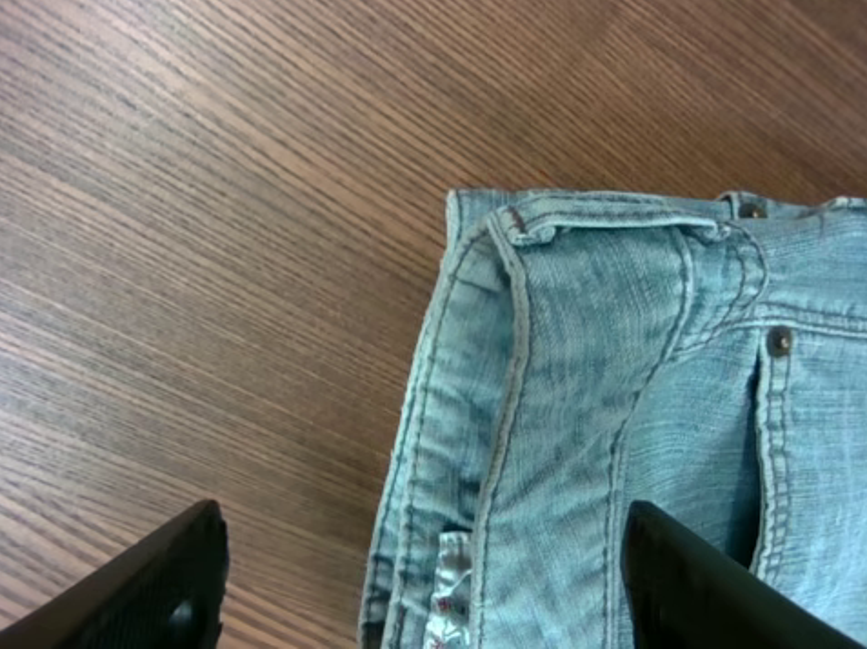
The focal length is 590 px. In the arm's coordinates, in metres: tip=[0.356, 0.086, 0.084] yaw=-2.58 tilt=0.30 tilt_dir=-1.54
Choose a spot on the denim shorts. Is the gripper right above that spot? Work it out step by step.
Denim shorts: pixel (726, 357)
Where the gripper would land: (379, 369)
Error right in the image ≈ 0.111 m
Error up in the image ≈ 0.004 m
Image right, in the arm's axes = (cos(yaw), sin(yaw)) = (cos(-2.58), sin(-2.58)) = (-0.846, -0.533)
Image up, in the arm's axes = (-sin(yaw), cos(yaw)) = (0.533, -0.846)
Move = error right × image right + error up × image up = 0.111 × (-0.846, -0.533) + 0.004 × (0.533, -0.846) = (-0.092, -0.063) m
Goal = tip + move = (0.356, 0.086) + (-0.092, -0.063) = (0.264, 0.023) m
Length of the move = √((-0.092)² + (-0.063)²) = 0.112 m
Lined up (within 0.02 m)? 0.112 ≥ 0.02, so no
